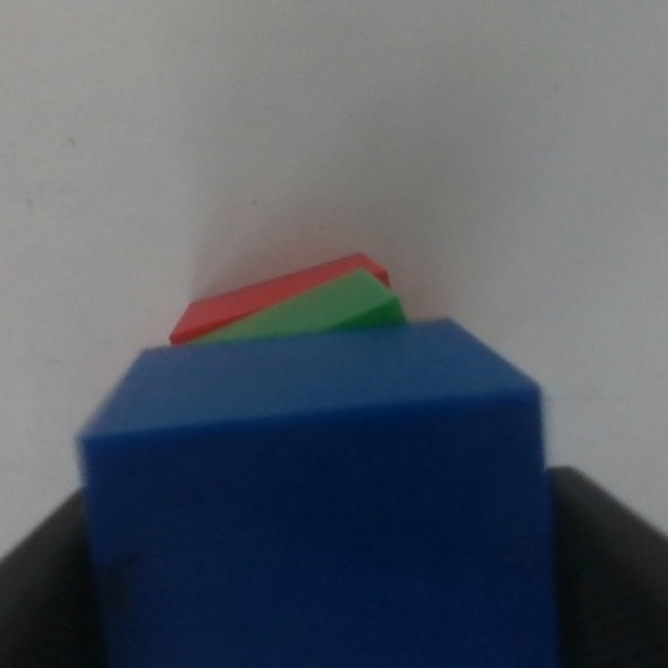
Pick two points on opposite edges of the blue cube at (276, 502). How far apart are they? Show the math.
Real span ≈ 5.4 cm
Endpoints: (87, 511), (549, 490)
Span in pixels = √((549 − 87)² + (511 − 490)²) = 462 px
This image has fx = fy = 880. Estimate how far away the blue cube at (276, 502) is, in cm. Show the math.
Distance = focal length × real span ÷ span in pixels = 880 × 5.4 ÷ 462 = 10.3 cm
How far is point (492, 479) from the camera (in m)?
0.101
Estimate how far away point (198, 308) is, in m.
0.237
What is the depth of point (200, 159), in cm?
23.9
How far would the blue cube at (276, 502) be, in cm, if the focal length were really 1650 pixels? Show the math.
Distance = focal length × real span ÷ span in pixels = 1650 × 5.4 ÷ 462 = 19.3 cm
